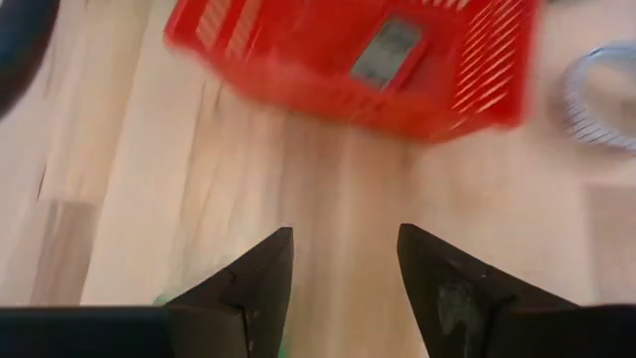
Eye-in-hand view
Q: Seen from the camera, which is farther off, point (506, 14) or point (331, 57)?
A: point (331, 57)
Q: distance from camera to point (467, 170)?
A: around 17.7 cm
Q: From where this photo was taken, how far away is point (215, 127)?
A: around 18.7 cm
